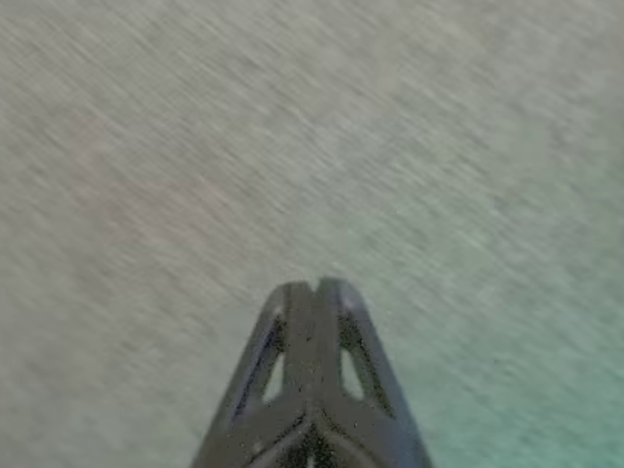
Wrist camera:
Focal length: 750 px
Tell me the distance from the viewpoint to the spot at (289, 456). 78 mm.
Please compute the straight-line distance between the spot at (504, 64) and the spot at (112, 403). 86 mm.
What's the distance to the spot at (499, 340) from the camera position? 110 mm.
In three-dimensional space, how far apart are the spot at (469, 392) and the spot at (499, 340)? 9 mm.
Estimate depth: the spot at (112, 403). 118 mm.
How far is the spot at (469, 392) from me, looking through this camera? 107 mm.
distance from camera to the spot at (176, 389)? 116 mm.
